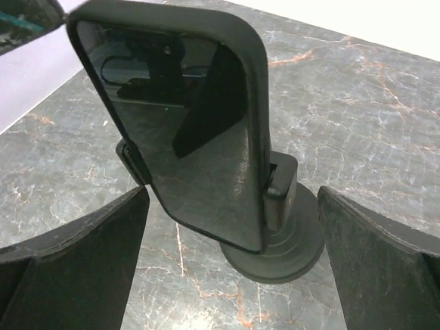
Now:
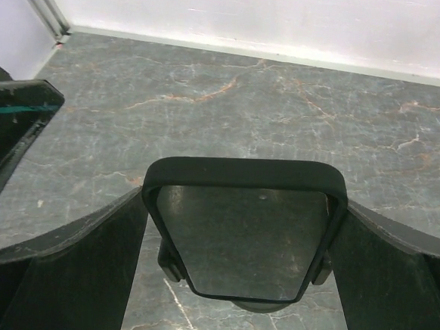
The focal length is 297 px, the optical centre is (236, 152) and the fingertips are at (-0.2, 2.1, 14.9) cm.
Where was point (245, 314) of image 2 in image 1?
[234, 274]
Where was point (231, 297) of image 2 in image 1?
[203, 231]
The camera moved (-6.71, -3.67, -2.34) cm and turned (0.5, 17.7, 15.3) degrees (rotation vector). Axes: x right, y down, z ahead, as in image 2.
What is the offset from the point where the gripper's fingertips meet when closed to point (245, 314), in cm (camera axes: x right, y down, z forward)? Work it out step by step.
Match in image 1: (234, 274)
Lens distortion: small
Corrected for the turn = (234, 274) rotated by (-0.5, -17.7, -15.3) degrees = (175, 290)
Parallax in x = 175 - 245 = -70 px
Pixels from centre = 175 - 236 = -61 px
Depth = (focal length * move right - pixels from centre * move ahead) / parallax = (297 * (-6.71) - (-61) * (-2.34)) / (-70) = (-1992.87 - 142.74) / (-70) = -2135.61 / (-70) = 30.5 cm
Right of the camera = (x - centre x) * depth / focal length = (245 - 236) * 30.5 / 297 = 0.9 cm
Down from the camera = (y - centre y) * depth / focal length = (314 - 152) * 30.5 / 297 = 16.6 cm
Offset = (right, down, depth) - fingertips = (0.9, 16.6, 30.5) - (-0.2, 2.1, 14.9) = (1.1, 14.5, 15.6) cm
Is that point where the fingertips would close? no
